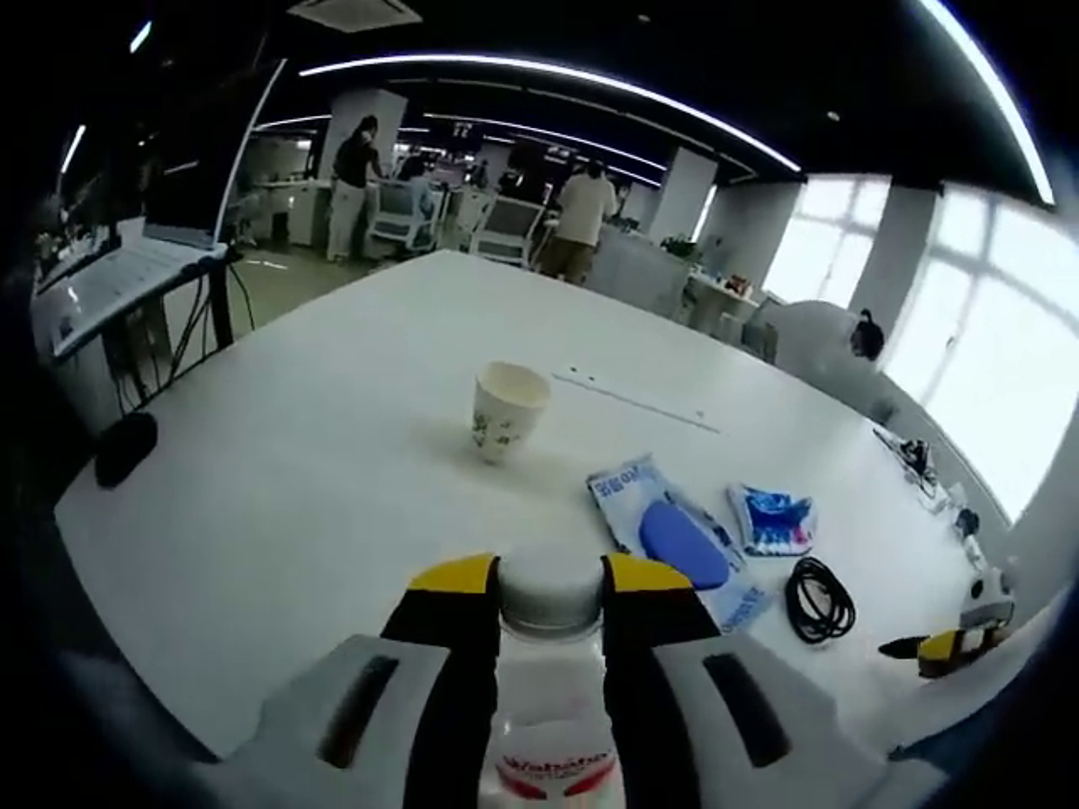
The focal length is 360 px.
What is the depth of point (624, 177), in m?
5.13
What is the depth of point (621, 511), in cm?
32.0
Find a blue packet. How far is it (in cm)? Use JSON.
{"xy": [634, 498], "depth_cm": 33.7}
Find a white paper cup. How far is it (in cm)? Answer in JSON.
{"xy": [499, 413], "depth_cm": 30.5}
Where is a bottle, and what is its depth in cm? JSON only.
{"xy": [548, 639], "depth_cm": 8.8}
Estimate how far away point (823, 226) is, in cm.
277.2
